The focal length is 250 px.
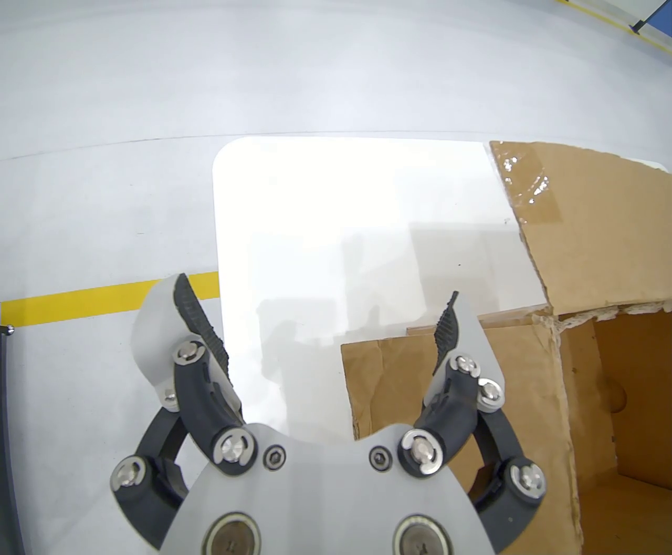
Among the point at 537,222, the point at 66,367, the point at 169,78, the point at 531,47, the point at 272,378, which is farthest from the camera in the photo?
the point at 531,47

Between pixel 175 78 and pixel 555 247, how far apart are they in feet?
5.133

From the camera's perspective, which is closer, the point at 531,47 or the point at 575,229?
the point at 575,229

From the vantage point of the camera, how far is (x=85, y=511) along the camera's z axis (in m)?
0.681

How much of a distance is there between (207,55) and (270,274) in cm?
149.6

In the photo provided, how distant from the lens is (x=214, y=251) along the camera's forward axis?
947 millimetres

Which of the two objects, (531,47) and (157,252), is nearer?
(157,252)

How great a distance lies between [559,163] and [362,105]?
1335 mm

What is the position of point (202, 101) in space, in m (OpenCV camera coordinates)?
(-0.554, -0.818, 1.081)

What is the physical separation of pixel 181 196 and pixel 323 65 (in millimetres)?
998

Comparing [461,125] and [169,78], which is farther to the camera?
[461,125]

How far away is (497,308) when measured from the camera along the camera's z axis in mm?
314

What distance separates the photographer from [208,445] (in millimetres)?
64

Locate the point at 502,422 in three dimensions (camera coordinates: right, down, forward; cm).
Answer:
(5.1, 4.0, 7.0)

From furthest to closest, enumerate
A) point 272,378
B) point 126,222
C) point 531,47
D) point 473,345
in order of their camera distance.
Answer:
point 531,47, point 126,222, point 272,378, point 473,345

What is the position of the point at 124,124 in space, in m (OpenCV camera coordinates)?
(-0.859, -0.676, 1.002)

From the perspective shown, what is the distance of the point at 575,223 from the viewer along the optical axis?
0.487 feet

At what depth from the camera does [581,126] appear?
1592 millimetres

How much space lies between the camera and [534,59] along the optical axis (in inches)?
66.17

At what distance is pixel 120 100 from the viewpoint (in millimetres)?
1024

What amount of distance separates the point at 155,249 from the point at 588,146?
8.628 ft

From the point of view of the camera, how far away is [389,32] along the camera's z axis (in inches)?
55.88

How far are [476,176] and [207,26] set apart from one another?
165.5 centimetres
